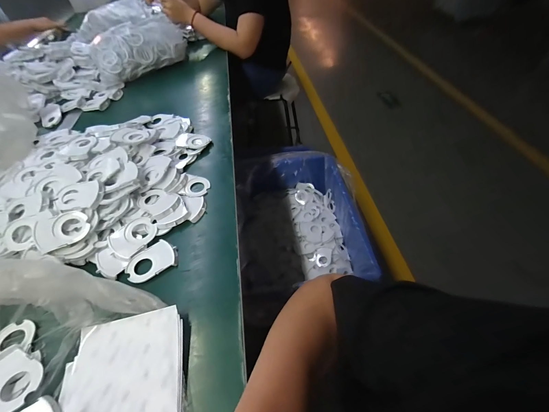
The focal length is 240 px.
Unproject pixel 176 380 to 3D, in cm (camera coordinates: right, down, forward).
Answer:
(-12.1, 21.5, 29.1)

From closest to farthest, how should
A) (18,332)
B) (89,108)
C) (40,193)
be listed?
1. (18,332)
2. (40,193)
3. (89,108)

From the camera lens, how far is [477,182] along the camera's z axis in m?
1.15

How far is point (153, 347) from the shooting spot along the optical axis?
310 mm

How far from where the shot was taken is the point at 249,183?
0.92 m

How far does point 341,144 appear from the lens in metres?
1.85

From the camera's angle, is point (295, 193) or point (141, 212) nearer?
point (141, 212)

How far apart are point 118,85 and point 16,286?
0.69 meters

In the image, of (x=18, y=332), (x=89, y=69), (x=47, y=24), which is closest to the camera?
(x=18, y=332)

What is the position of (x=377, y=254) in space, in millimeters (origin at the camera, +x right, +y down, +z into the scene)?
(565, 267, 1292)

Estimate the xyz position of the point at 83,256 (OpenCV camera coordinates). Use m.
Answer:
(-0.319, 0.085, 0.396)

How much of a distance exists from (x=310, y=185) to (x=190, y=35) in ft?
2.61

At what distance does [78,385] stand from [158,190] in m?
0.31

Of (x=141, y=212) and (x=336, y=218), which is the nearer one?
(x=141, y=212)

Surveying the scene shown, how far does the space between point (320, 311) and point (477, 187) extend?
51.75 inches

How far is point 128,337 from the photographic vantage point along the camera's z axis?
1.055 feet

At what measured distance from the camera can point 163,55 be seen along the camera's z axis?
814mm

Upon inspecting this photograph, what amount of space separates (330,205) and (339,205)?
0.253ft

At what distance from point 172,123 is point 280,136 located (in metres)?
0.93

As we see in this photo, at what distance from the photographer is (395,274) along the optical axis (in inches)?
46.93

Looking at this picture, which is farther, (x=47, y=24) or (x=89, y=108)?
(x=47, y=24)

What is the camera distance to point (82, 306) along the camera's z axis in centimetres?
34.9

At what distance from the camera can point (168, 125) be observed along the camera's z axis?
60.7 cm
